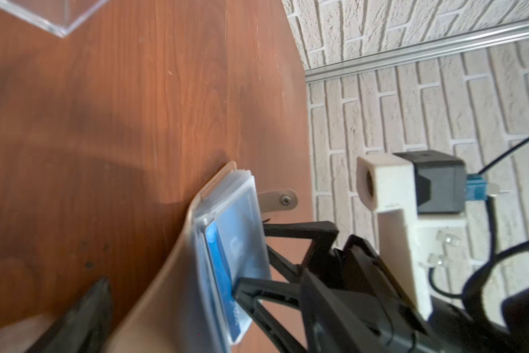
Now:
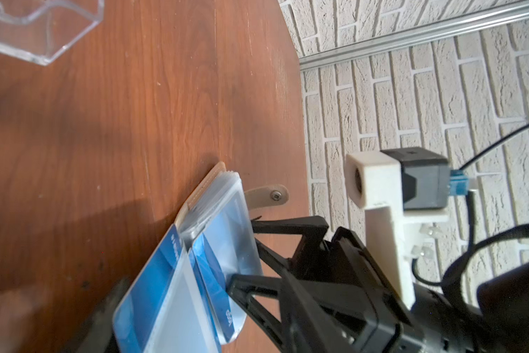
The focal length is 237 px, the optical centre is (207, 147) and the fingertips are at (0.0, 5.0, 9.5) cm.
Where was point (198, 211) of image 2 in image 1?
[211, 201]
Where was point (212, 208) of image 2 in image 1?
[225, 199]
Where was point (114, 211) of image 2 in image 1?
[121, 192]
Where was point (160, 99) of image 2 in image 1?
[171, 88]
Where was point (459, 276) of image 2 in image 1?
[480, 289]
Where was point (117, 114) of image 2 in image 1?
[129, 96]
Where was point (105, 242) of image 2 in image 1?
[110, 223]
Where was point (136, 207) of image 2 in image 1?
[143, 191]
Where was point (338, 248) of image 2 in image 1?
[350, 257]
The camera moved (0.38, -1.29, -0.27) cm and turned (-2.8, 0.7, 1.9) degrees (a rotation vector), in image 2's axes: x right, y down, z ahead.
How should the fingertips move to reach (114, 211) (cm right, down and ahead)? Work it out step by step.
Match in image 1: (121, 192)
Lens distortion: small
With the camera's turn undone = (121, 192) rotated by (2.8, -0.7, -1.9) degrees = (120, 183)
Shift in y = 183 - 211 = -28 px
Pixels from centre = 183 - 147 = 36 px
Depth = (focal length * move down - pixels from centre * move ahead) / shift = (237 * (-1.29) - 36 * (-0.27)) / (-28) = (-305.73 - (-9.72)) / (-28) = -296.01 / (-28) = 10.6 cm
Right of the camera: about -4.1 cm
Down from the camera: about 2.7 cm
From the fingertips = (right, down, depth) - fingertips = (-4.1, 2.7, 10.6) - (0.0, 5.0, 9.5) = (-4.1, -2.3, 1.1) cm
If I closed now, would that point be between the fingertips? no
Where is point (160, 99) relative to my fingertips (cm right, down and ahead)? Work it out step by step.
Match in image 1: (171, 88)
Lens distortion: small
With the camera's turn undone = (171, 88) rotated by (2.8, -0.7, -1.9) degrees = (165, 77)
Shift in y = 77 - 99 = -22 px
Pixels from centre = 77 - 147 = -70 px
Depth = (focal length * move down - pixels from centre * move ahead) / shift = (237 * (-1.29) - (-70) * (-0.27)) / (-22) = (-305.73 - 18.9) / (-22) = -324.63 / (-22) = 14.8 cm
Right of the camera: about -2.9 cm
Down from the camera: about -2.8 cm
From the fingertips = (right, down, depth) - fingertips = (-2.9, -2.8, 14.8) - (0.0, 5.0, 9.5) = (-2.9, -7.8, 5.3) cm
If I closed now, would that point be between the fingertips? no
